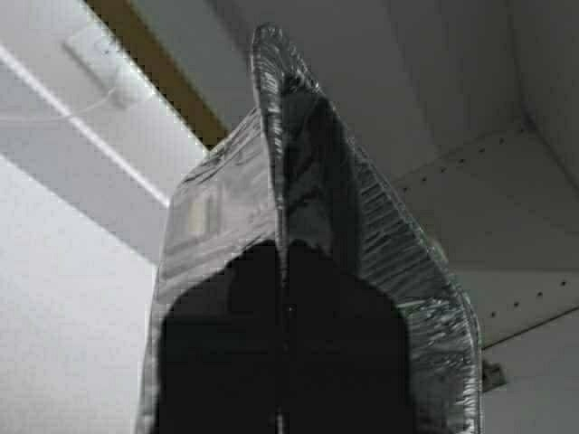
> Does pixel column 40, row 111 appear deeper in the image than pixel column 118, row 191?
No.
> I need to know: is pixel column 127, row 413 over 29 centimetres from the camera?
Yes.
> Pixel column 505, row 296 and pixel column 38, row 89: which of them is farther from the lens?
Pixel column 505, row 296.
> In this picture, how far from the camera is pixel column 75, row 128?
65.4 centimetres.
> Let me know the depth of pixel column 503, row 157.
93.4 centimetres.
> How distant is pixel column 118, row 191 from pixel column 40, row 111?
14.3 centimetres.
